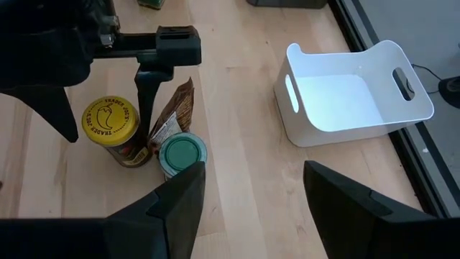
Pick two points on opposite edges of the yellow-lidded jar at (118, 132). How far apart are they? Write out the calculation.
Real size ≈ 4.5 cm
Edge pixels: (106, 148), (136, 111)
Size in pixels = √((136 - 106)² + (148 - 111)²) = 48 px
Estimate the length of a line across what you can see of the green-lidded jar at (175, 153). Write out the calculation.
Real size ≈ 4.4 cm
Edge pixels: (159, 161), (204, 142)
Size in pixels = √((204 - 159)² + (161 - 142)²) = 49 px
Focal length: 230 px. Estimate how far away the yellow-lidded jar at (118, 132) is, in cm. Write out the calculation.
Distance = focal length × real size / size in pixels = 230 × 4.5 / 48 = 21.6 cm
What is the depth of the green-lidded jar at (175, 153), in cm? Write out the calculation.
Distance = focal length × real size / size in pixels = 230 × 4.4 / 49 = 20.7 cm
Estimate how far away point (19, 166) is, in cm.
28.6
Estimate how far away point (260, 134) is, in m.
0.354
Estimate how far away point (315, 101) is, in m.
0.390
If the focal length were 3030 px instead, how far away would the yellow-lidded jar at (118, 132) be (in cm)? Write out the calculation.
Distance = focal length × real size / size in pixels = 3030 × 4.5 / 48 = 284.1 cm
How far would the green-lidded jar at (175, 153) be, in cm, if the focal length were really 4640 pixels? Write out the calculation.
Distance = focal length × real size / size in pixels = 4640 × 4.4 / 49 = 416.7 cm
